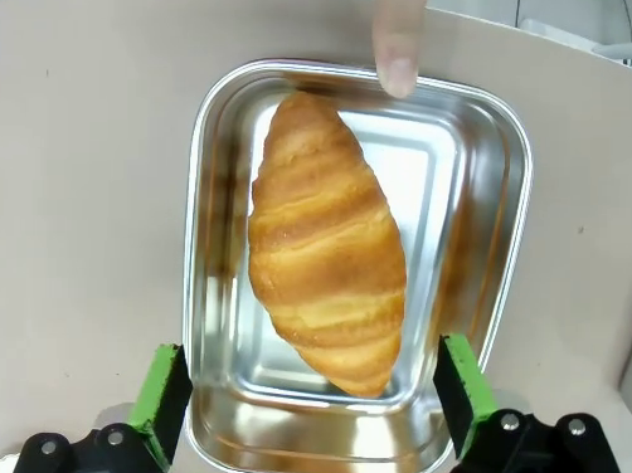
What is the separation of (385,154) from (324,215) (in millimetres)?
57

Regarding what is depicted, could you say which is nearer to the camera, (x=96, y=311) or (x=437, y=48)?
(x=437, y=48)

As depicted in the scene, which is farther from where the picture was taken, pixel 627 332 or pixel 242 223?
pixel 627 332

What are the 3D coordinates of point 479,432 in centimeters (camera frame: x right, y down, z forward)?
(3.8, 4.5, 9.4)

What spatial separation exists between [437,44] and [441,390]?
0.153 metres

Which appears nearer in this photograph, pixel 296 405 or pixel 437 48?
pixel 437 48

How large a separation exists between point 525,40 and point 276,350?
0.204m

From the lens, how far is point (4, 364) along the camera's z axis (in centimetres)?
24.2

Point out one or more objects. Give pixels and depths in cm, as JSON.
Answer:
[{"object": "bread", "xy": [326, 245], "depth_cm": 16.8}, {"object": "container", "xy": [484, 294], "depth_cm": 18.3}]

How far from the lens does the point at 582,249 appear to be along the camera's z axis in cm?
22.4

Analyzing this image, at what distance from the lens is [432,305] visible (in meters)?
0.222

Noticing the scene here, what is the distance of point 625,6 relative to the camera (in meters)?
0.900

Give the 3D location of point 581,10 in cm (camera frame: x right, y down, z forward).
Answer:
(67.7, -56.0, 91.1)

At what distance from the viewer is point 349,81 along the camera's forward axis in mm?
158

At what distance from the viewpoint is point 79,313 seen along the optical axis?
230 millimetres

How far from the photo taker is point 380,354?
7.27 inches

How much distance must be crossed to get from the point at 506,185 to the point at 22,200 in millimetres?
240

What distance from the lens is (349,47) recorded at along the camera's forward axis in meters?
0.190
